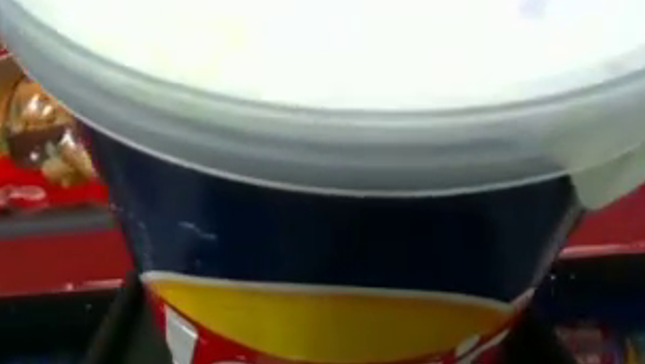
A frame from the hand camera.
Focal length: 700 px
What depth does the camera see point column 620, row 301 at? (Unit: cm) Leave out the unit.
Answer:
79
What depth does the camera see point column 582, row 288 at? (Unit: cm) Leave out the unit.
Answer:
81
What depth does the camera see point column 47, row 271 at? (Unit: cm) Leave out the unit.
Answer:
46
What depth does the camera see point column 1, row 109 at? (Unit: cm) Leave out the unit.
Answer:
49
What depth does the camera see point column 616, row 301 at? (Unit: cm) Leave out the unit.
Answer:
79
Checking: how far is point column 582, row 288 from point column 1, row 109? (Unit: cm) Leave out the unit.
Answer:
64
